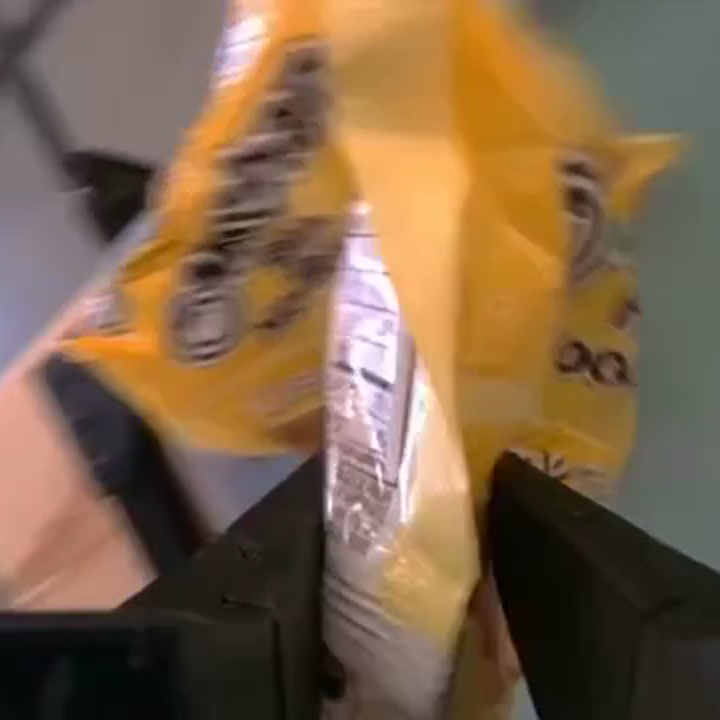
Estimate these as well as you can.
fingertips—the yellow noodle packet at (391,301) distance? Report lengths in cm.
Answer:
3.6 cm
